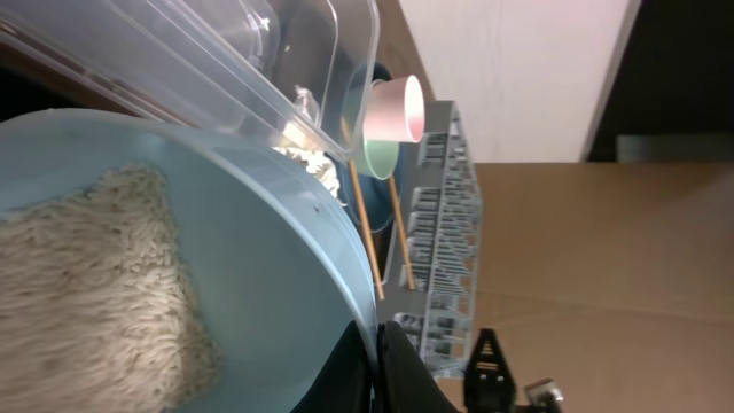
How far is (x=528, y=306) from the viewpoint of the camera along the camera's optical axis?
1.025m

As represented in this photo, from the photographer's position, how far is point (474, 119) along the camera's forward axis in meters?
0.946

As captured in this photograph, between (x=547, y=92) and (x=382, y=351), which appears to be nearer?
(x=382, y=351)

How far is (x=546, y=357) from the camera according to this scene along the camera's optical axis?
0.972 meters

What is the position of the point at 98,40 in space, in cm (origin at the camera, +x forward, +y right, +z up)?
(17.3, -12.8, 7.9)

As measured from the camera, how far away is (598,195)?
41.76 inches

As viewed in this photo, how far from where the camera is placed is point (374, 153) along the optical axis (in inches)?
19.19

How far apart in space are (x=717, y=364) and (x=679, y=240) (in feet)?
0.971

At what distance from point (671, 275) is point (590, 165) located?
0.356 meters

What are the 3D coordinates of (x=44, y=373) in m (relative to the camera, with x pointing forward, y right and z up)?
(0.114, -0.101, -0.051)

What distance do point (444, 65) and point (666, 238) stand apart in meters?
0.756

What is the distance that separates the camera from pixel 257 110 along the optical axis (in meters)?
0.213

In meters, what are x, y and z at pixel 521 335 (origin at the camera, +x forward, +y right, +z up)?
(1.010, 0.414, -0.349)

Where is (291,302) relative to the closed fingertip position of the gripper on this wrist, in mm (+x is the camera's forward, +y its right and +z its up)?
(35, -26, 0)

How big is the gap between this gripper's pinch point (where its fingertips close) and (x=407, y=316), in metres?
0.440

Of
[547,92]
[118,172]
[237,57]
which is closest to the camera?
[118,172]

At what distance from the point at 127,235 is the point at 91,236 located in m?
0.010

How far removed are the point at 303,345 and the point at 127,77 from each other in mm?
177

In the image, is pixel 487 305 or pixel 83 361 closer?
pixel 83 361

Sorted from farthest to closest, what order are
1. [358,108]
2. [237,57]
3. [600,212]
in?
[600,212] > [358,108] > [237,57]

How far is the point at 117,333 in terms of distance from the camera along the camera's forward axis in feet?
0.412

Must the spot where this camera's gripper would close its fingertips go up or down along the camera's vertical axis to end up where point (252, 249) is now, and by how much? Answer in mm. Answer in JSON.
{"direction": "up", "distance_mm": 20}

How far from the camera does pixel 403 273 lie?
21.06 inches

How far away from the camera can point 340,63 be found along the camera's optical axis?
285mm

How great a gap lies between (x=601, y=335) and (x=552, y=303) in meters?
0.134

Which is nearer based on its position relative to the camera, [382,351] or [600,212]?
[382,351]

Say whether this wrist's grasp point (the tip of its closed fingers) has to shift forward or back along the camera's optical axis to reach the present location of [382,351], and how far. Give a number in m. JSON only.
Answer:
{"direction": "back", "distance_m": 0.018}
